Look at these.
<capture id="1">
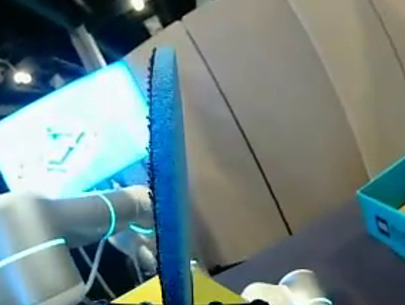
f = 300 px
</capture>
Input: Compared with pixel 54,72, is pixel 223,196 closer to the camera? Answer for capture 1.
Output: Yes
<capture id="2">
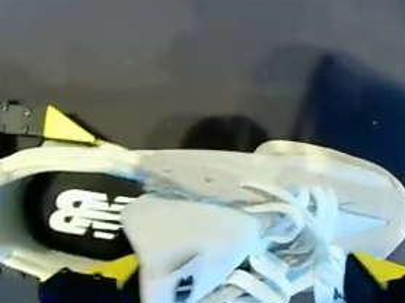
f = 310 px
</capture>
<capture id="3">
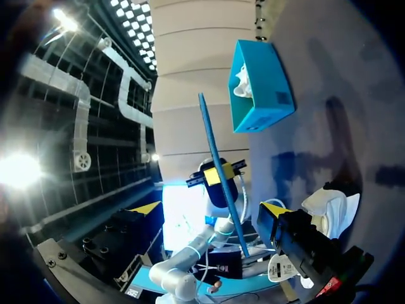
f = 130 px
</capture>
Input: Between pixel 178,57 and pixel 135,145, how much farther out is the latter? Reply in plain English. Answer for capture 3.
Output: About 3.28 m.
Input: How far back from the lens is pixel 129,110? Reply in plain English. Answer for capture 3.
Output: Approximately 4.35 m.
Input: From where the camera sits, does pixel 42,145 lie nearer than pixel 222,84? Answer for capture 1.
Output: Yes
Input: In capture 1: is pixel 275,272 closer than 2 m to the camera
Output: Yes
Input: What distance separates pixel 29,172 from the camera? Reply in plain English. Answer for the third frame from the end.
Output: Its depth is about 1.59 m.
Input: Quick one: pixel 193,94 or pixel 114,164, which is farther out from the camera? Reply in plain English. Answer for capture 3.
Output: Pixel 114,164, it's more distant.
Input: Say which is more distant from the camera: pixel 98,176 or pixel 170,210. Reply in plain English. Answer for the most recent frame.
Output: That's pixel 98,176.
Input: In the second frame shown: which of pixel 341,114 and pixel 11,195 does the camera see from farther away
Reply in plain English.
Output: The more distant is pixel 341,114.
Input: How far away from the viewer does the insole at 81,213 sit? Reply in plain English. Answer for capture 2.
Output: 0.19 m from the camera.
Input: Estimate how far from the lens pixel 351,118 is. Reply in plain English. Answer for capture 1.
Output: Close to 1.78 m.
